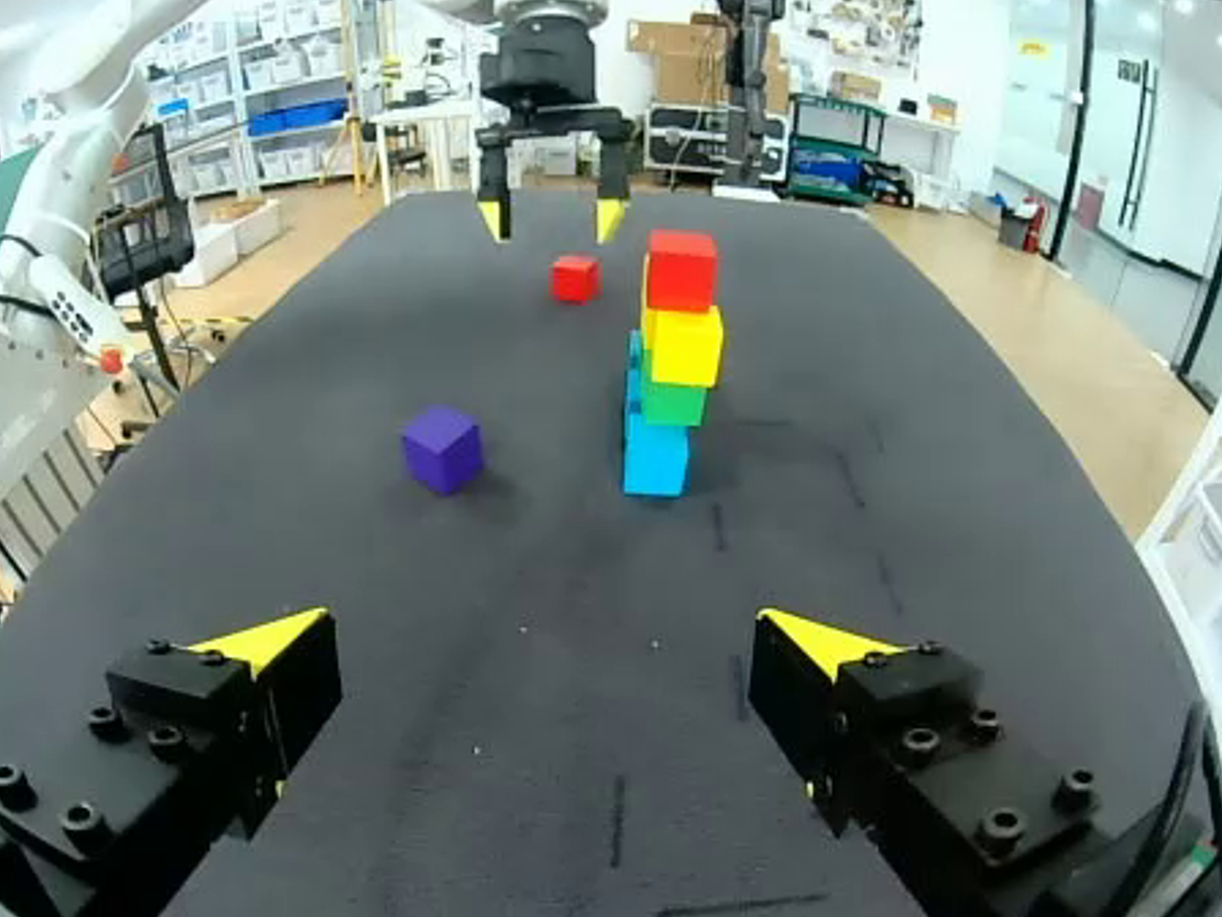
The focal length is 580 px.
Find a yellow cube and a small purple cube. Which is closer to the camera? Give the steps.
Yellow cube: at (691, 339), depth: about 25.6 cm
Small purple cube: at (443, 443), depth: about 28.2 cm
Compare the depths: 25.6 < 28.2
Answer: yellow cube
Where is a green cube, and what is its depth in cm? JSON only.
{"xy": [677, 408], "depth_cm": 27.2}
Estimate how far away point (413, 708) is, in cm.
19.8
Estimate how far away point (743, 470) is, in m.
0.307
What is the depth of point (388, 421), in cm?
34.7
